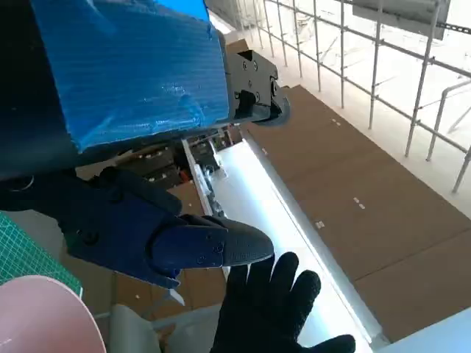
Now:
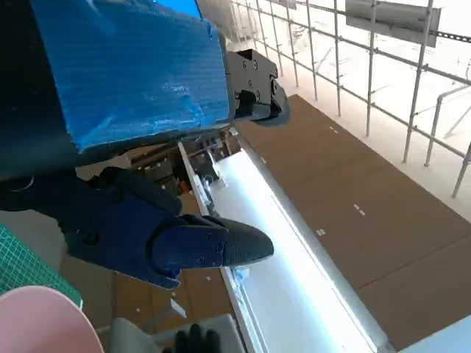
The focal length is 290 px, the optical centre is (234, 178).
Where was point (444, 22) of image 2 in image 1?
[453, 14]
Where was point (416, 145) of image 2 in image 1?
[418, 139]
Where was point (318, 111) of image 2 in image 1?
[321, 102]
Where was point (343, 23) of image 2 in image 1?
[349, 12]
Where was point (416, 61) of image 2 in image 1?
[423, 54]
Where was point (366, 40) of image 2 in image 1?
[372, 31]
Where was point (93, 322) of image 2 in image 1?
[93, 310]
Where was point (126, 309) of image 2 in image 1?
[126, 295]
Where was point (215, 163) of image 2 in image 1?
[216, 153]
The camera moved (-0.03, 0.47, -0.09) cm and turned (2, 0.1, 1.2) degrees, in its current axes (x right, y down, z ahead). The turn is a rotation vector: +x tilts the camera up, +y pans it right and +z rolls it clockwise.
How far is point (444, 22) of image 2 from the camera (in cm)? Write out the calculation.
Match in image 1: (453, 14)
Lens distortion: small
Without the rotation = (453, 14) rotated by (-2, -0.1, -1.2) degrees = (445, 23)
Parallax in x = 445 - 444 = 1 px, too small to triangulate
Estimated depth ≈ 219.5 cm
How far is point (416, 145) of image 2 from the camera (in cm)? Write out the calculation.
Match in image 1: (418, 139)
Lens distortion: small
Without the rotation = (418, 139) rotated by (-2, -0.1, -1.2) degrees = (416, 145)
Parallax in x = 416 - 416 = 0 px, too small to triangulate
Estimated depth ≈ 295.8 cm
